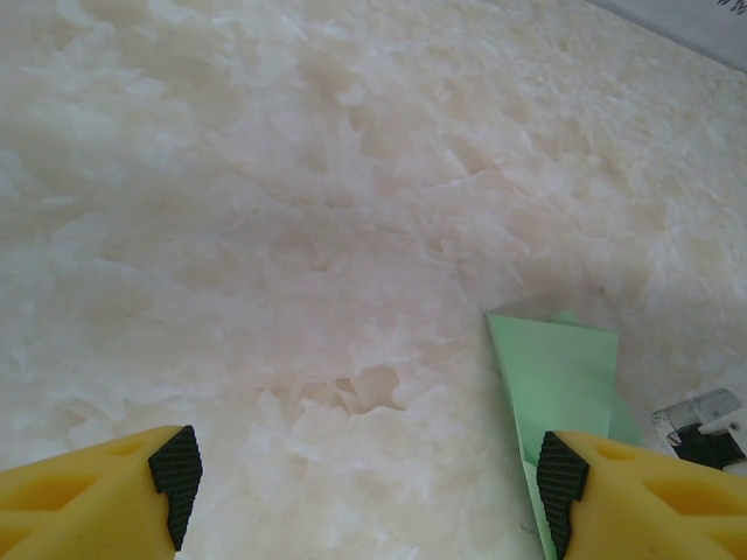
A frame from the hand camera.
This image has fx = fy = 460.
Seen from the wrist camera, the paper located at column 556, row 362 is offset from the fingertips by 131 millimeters right.
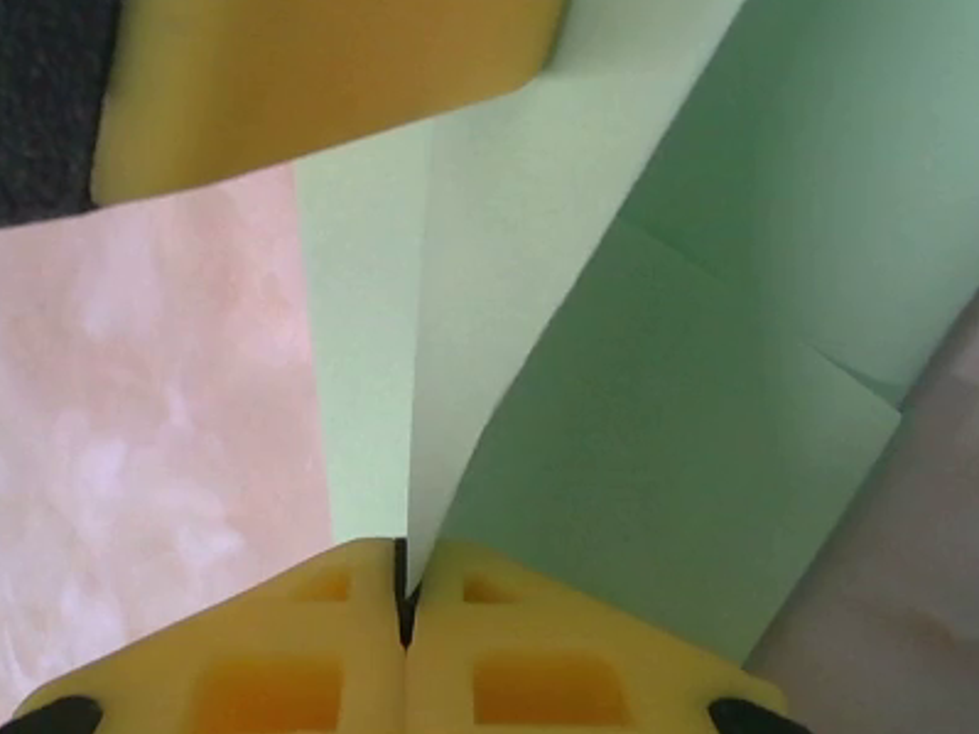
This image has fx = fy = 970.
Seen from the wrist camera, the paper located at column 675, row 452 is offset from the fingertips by 26 millimeters right.
